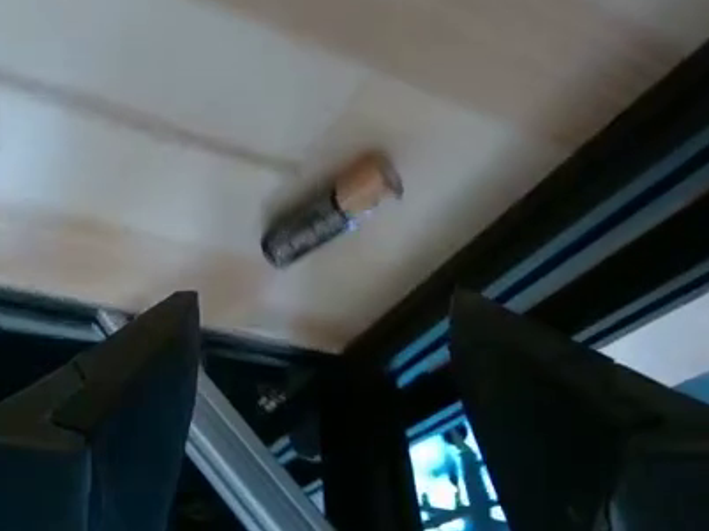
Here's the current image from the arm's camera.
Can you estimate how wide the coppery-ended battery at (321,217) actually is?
1.5 cm
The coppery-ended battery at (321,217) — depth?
18.5 cm
